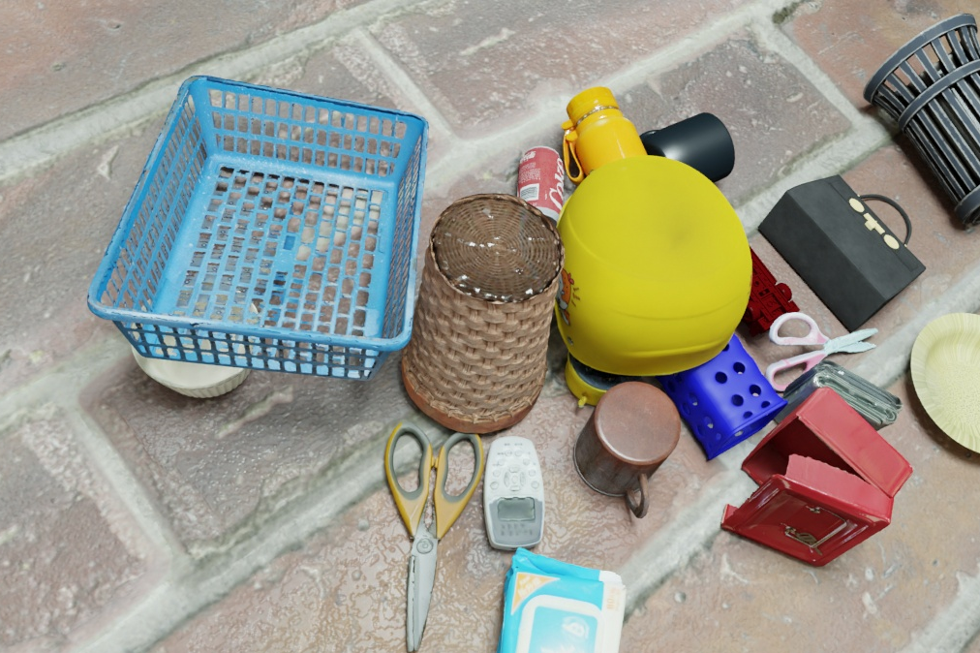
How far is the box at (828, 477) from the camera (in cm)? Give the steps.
Edges: (850, 405), (729, 532)
True size across the view ~ 17.8 cm
Size in pixels = sqrt((850 - 729)**2 + (532 - 405)**2) = 175 px
Focal length ~ 890 px
Depth = focal length * true size / size in pixels = 890 * 17.8 / 175 = 90.5 cm
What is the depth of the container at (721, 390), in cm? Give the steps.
Edges: (702, 364), (749, 437)
True size across the view ~ 9.4 cm
Size in pixels = sqrt((749 - 702)**2 + (437 - 364)**2) = 87 px
Depth = focal length * true size / size in pixels = 890 * 9.4 / 87 = 96.2 cm
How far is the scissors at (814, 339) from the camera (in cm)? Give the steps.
Edges: (768, 381), (877, 329)
True size across the view ~ 14.0 cm
Size in pixels = sqrt((877 - 768)**2 + (381 - 329)**2) = 121 px
Depth = focal length * true size / size in pixels = 890 * 14.0 / 121 = 103.0 cm
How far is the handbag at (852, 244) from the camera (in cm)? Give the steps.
Edges: (788, 190), (889, 301)
True size across the view ~ 19.0 cm
Size in pixels = sqrt((889 - 788)**2 + (301 - 190)**2) = 150 px
Depth = focal length * true size / size in pixels = 890 * 19.0 / 150 = 112.7 cm
